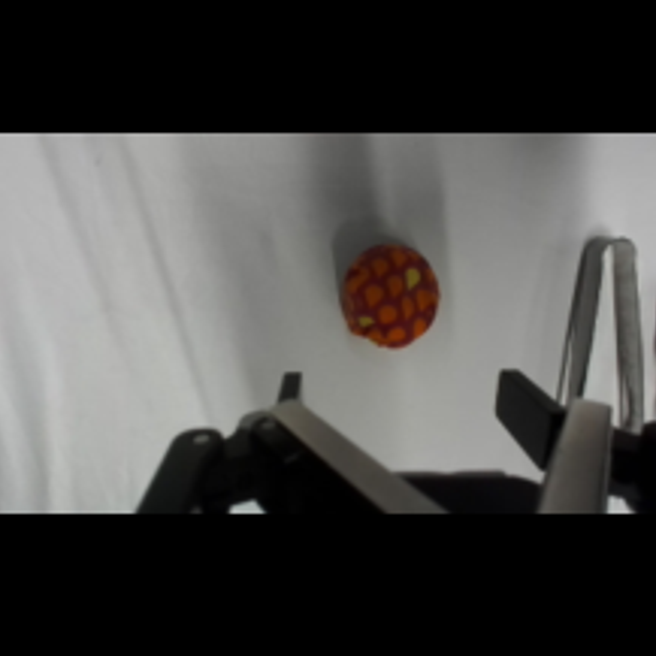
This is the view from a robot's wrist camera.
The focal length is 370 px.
camera range to the ball @ column 391, row 294 = 21.8 cm
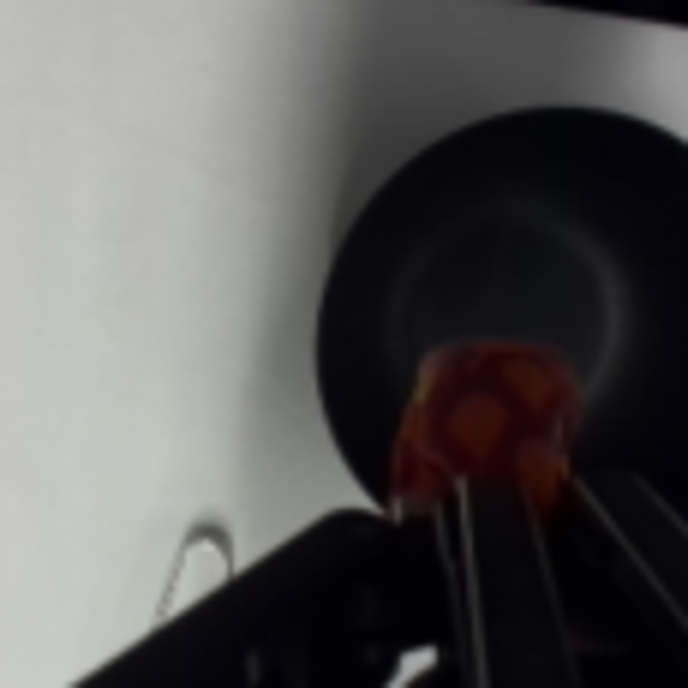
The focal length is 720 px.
camera range to the round black bowl @ column 667, row 284 = 30.8 cm
